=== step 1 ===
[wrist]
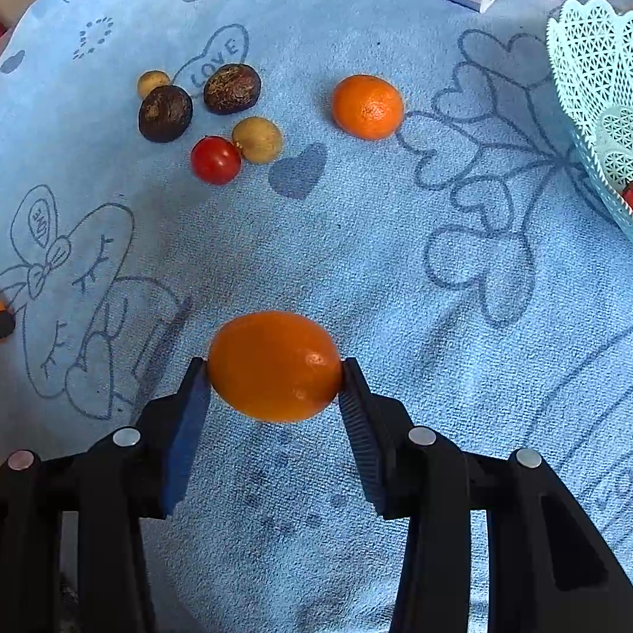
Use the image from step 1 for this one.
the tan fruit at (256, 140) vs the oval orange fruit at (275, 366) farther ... the tan fruit
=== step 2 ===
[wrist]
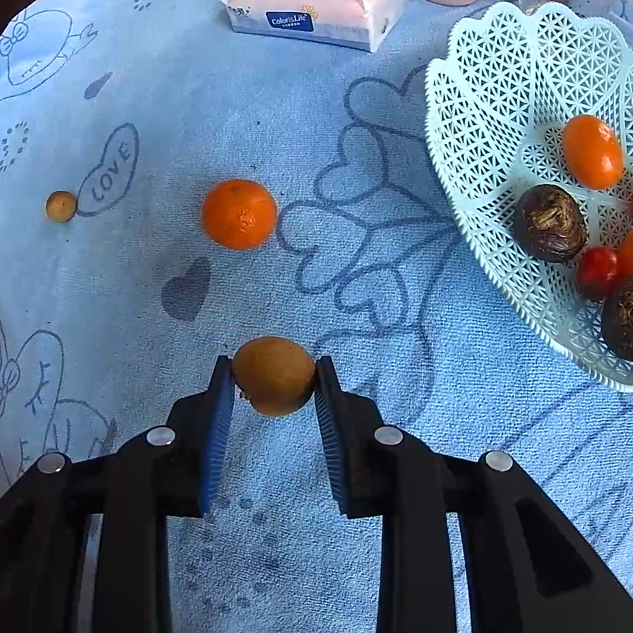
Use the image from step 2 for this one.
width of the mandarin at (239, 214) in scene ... 1.5 in
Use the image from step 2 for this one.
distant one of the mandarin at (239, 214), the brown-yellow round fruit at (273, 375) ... the mandarin
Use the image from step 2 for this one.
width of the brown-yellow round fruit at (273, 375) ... 1.1 in
